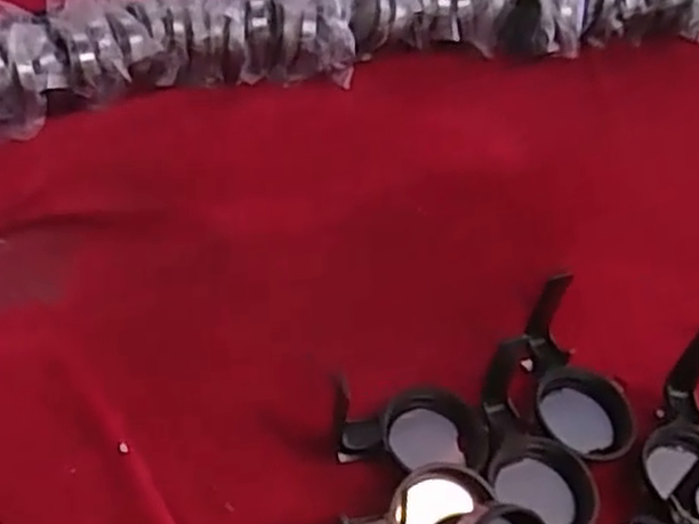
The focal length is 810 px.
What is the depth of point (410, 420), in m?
0.536
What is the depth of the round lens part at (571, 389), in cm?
58.2
